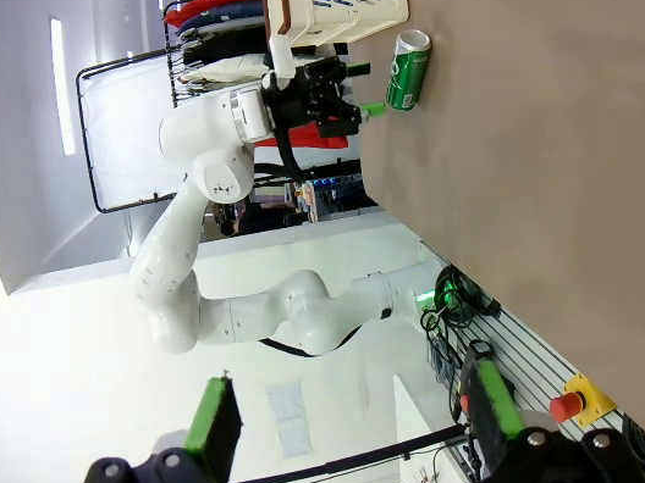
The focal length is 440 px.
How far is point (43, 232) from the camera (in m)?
2.32
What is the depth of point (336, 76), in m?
0.64
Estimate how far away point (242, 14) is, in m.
1.75
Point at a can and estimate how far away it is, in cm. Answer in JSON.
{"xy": [413, 43], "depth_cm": 64.1}
